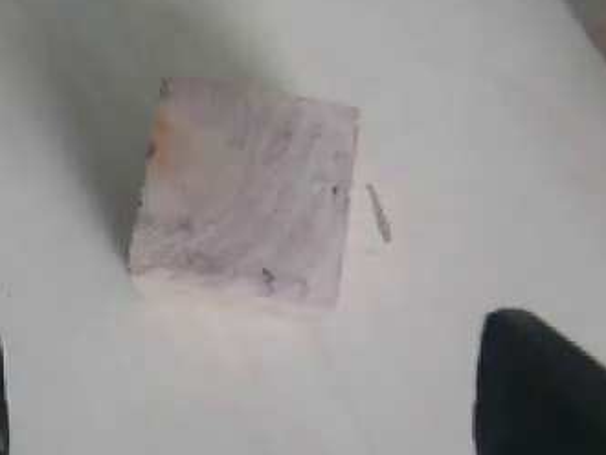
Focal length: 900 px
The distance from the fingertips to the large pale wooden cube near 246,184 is 5 cm.
